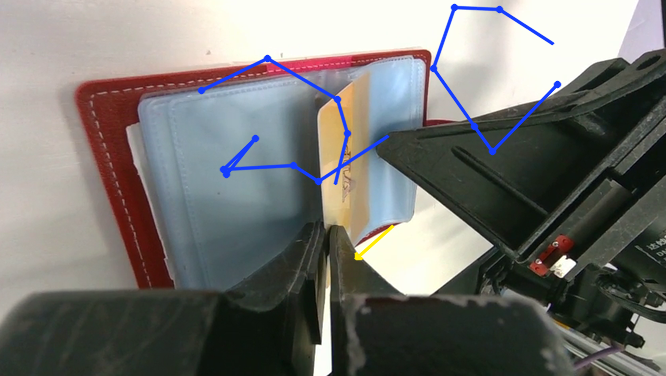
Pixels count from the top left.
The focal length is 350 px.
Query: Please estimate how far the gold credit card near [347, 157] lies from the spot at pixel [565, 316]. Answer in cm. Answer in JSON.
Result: {"value_cm": 39.2}
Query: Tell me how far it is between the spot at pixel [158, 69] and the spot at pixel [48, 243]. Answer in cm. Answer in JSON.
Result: {"value_cm": 5.9}
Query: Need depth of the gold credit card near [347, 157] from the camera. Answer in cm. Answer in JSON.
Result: {"value_cm": 14.9}
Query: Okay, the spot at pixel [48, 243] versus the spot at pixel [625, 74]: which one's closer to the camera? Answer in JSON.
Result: {"value": "spot at pixel [48, 243]"}
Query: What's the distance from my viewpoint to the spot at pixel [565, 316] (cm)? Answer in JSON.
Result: {"value_cm": 38.9}
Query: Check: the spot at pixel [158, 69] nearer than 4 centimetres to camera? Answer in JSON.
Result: {"value": false}
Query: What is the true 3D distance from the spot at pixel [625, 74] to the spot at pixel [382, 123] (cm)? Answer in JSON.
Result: {"value_cm": 10.3}
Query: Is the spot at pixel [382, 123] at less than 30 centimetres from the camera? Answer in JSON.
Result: {"value": true}
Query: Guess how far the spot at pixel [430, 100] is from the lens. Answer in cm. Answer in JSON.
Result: {"value_cm": 20.8}
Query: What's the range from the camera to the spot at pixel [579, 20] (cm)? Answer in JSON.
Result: {"value_cm": 34.8}
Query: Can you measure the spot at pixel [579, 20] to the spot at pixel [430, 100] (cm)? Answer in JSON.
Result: {"value_cm": 26.8}
